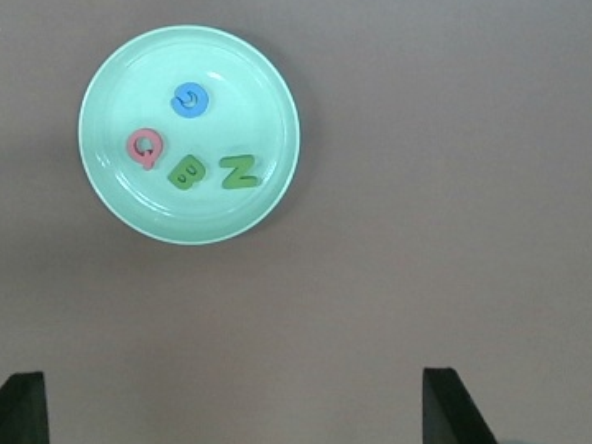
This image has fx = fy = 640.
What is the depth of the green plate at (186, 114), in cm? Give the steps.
True size: about 19.7 cm
Edge pixels: (79, 135), (300, 135)
Size in pixels = 300 - 79 = 221 px
Distance = focal length * true size / size in pixels = 640 * 19.7 / 221 = 57.0 cm
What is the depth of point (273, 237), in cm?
60.9
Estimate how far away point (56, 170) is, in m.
0.601
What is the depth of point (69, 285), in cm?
62.1
